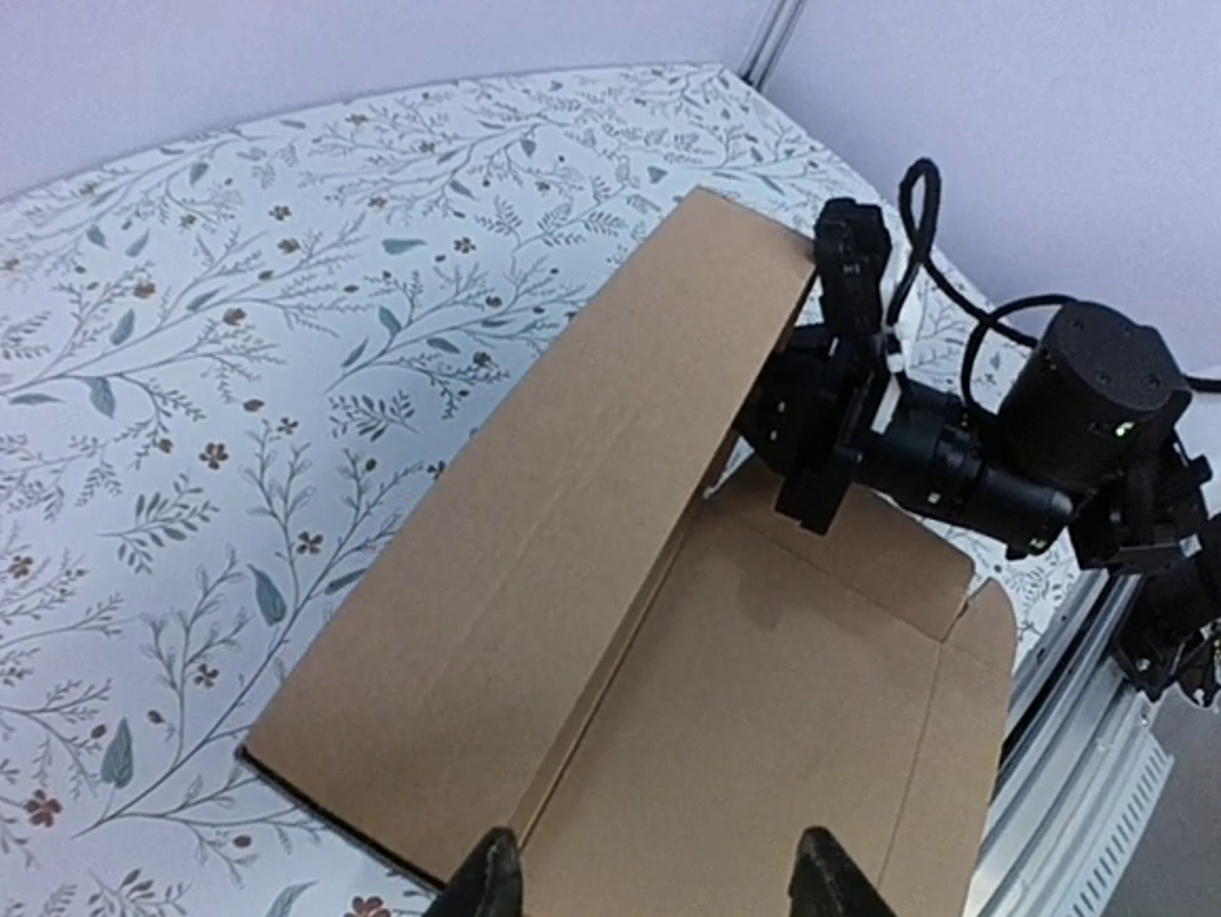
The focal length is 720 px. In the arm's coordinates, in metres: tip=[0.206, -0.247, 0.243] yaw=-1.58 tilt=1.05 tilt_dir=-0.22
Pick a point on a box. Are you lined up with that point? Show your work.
Box: at (613, 588)
Where the gripper would land if lowered straight down: (474, 889)
Gap right in the image ≈ 0.006 m
Gap up in the image ≈ 0.068 m
Image right, in the arm's axes = (cos(yaw), sin(yaw)) = (cos(-1.58), sin(-1.58)) = (-0.009, -1.000)
Image up, in the arm's axes = (-sin(yaw), cos(yaw)) = (1.000, -0.009)
Move = gap right × image right + gap up × image up = 0.006 × (-0.009, -1.000) + 0.068 × (1.000, -0.009) = (0.068, -0.007) m
Goal = tip + move = (0.206, -0.247) + (0.068, -0.007) = (0.274, -0.254) m
Length of the move = √(0.068² + (-0.007)²) = 0.068 m
Lined up (within 0.02 m)? 0.068 ≥ 0.02, so no
